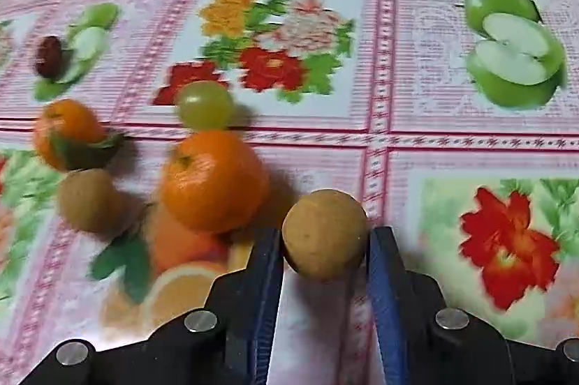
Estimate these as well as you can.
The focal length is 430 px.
A mislabeled point sits on the green grape at (203, 106) although it was supposed to mark the small brown round fruit at (327, 222). Is the mistake an offset to the left or right? Format: JSON -> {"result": "left"}
Using column numbers that increase to the right, is the column of the green grape at (203, 106) the smaller number compared with the small brown round fruit at (327, 222)? Format: JSON -> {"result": "yes"}
